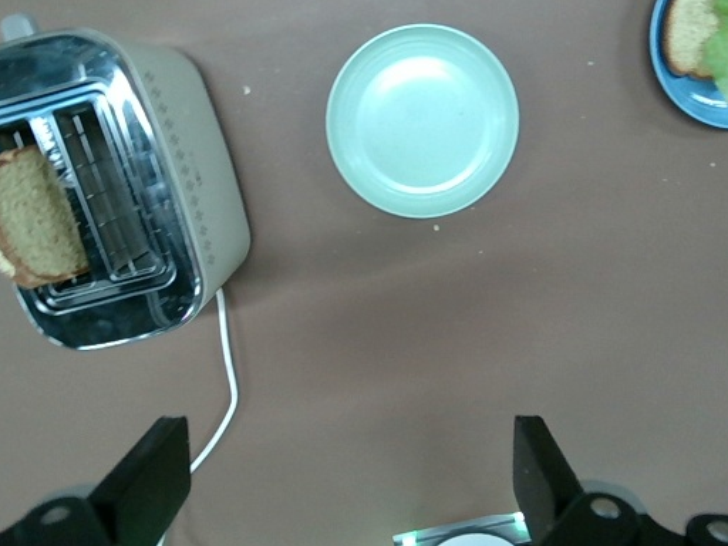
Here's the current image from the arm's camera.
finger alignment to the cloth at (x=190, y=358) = not found
the toaster bread at (x=31, y=221) left/right of gripper = left
